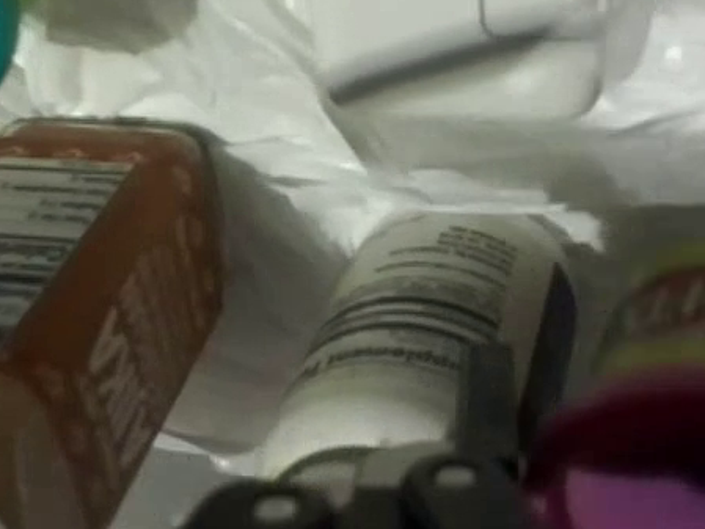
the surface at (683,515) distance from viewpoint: 14.8 centimeters
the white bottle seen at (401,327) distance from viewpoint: 18.2 centimeters
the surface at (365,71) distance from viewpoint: 17.6 centimeters
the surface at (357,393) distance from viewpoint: 17.2 centimeters
